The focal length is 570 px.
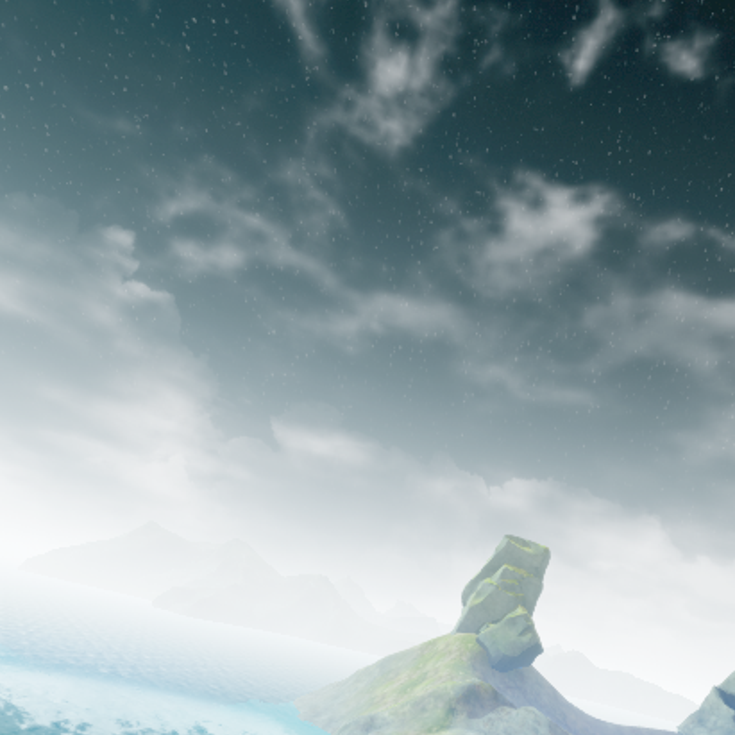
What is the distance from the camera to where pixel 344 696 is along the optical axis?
64312 millimetres

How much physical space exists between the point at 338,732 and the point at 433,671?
17905mm

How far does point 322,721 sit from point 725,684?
147 feet

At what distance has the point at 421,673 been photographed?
5944 centimetres

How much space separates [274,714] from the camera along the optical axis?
64.9 m

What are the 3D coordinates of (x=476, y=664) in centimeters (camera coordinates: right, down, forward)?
(1231, 3292, 5846)

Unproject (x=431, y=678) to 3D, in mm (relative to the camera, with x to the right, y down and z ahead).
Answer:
(7093, 32902, 56131)

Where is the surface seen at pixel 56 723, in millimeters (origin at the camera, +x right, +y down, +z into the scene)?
(-32457, 38496, 61357)

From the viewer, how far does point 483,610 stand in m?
66.5

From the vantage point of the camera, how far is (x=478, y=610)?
218 ft

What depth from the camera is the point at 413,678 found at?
5891cm

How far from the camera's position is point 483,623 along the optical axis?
6559 cm

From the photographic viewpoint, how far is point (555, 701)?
58.7m

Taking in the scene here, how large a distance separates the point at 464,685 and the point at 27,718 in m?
49.2

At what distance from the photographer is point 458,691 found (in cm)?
4576
